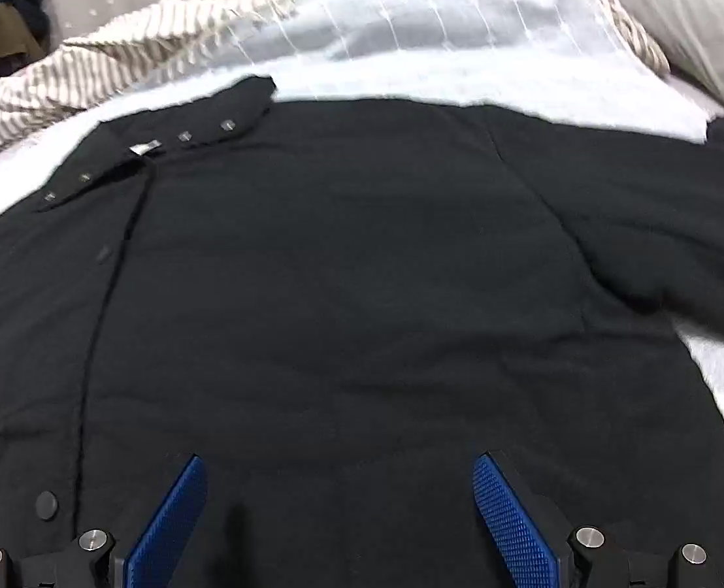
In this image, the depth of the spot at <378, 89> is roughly 399 mm.
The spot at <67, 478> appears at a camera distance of 131 mm.
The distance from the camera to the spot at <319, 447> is 138 mm.
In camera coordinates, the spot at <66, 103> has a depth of 550 mm.
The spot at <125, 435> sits 145 mm from the camera.
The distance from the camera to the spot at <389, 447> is 136 mm.
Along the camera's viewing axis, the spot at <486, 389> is 146 mm out.
